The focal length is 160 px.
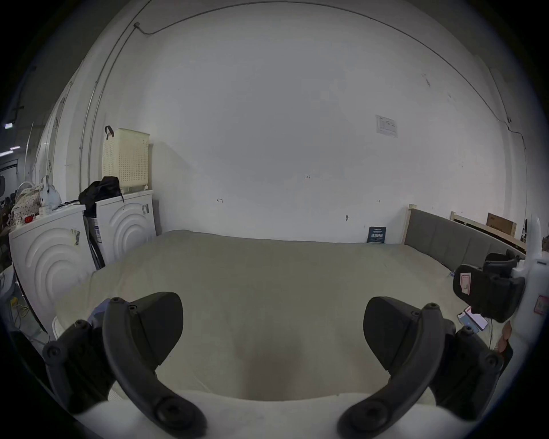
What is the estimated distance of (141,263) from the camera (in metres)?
0.635

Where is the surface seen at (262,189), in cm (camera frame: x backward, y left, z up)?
(-114.1, 8.6, 22.2)

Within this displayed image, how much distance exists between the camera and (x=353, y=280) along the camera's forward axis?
65.4 cm

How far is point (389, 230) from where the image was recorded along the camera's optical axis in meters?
1.171

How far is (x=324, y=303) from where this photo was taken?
516 mm

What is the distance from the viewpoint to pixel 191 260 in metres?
0.762

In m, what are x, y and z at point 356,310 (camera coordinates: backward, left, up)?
(-0.465, -0.286, -0.317)

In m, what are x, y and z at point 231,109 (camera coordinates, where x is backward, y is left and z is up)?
(-1.001, 0.324, 0.827)

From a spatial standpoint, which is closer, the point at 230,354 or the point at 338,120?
the point at 230,354

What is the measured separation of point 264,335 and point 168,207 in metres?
1.288

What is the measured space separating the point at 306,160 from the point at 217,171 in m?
0.654

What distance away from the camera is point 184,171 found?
44.50 inches

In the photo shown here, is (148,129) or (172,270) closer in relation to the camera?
(172,270)

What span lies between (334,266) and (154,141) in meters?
1.694

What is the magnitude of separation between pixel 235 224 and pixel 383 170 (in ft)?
4.092

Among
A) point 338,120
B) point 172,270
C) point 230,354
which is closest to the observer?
point 230,354

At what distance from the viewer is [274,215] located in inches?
46.51

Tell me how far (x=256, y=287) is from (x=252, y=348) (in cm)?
27.9

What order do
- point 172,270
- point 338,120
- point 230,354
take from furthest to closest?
point 338,120
point 172,270
point 230,354

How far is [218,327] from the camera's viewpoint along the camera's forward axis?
0.391 metres

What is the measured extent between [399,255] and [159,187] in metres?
1.957

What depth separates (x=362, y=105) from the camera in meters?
0.943

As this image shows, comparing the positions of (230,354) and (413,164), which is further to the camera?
(413,164)
